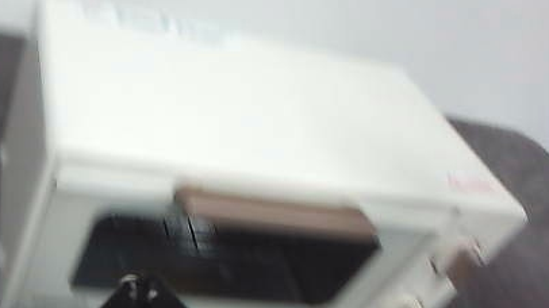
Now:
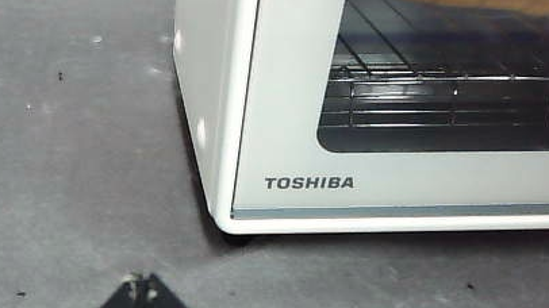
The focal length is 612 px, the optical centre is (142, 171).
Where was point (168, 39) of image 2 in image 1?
[0, 117]
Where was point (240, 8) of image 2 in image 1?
[29, 217]
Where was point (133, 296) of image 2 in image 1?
on the gripper
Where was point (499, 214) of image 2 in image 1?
out of view
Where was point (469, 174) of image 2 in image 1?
out of view
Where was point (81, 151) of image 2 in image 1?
out of view
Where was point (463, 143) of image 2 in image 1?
hidden
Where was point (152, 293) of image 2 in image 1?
on the gripper
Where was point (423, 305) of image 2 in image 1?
out of view
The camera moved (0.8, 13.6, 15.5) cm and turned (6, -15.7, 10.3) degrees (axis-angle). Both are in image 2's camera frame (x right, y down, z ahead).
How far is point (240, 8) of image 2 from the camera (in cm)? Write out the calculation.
Same point in image 1: (29, 217)
Lens distortion: small
With the camera's turn undone = (29, 217) rotated by (-6, 15.7, -10.3) degrees = (213, 286)
Shift in y = 286 − 8 = 278 px
Pixels from centre = 286 − 171 = 115 px
Depth = (focal length × move down − pixels from centre × move ahead) ÷ shift = (612 × 13.6 − 115 × 15.5) ÷ 278 = (8323.2 − 1782.5) ÷ 278 = 6540.7 ÷ 278 = 23.5 cm
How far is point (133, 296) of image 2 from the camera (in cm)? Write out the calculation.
Same point in image 1: it moves with the camera, so can't triangulate
Depth ≈ 11.7 cm
